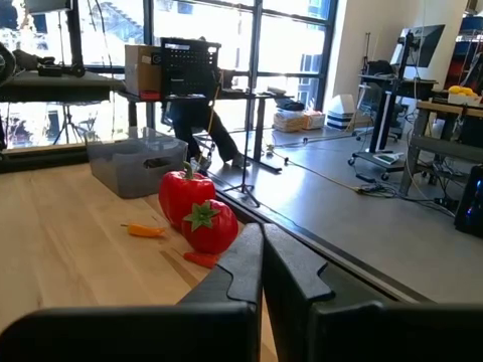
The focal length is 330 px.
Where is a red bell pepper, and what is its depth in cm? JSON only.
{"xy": [187, 189], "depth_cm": 45.0}
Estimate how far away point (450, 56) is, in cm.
337.4
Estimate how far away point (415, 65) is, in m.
3.007
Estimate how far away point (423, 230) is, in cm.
236.6
